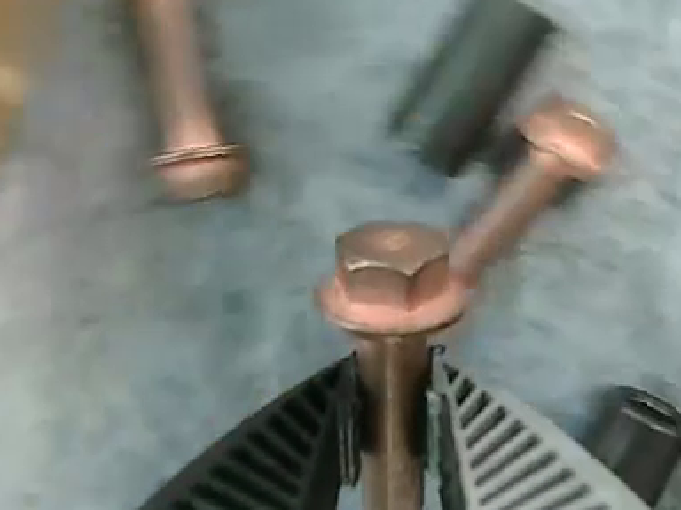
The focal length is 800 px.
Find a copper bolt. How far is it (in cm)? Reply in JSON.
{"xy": [391, 301], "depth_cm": 10.8}
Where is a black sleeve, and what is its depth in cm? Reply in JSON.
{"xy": [474, 75], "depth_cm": 14.6}
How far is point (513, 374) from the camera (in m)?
0.173
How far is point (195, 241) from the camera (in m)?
0.184
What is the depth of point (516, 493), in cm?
9.6
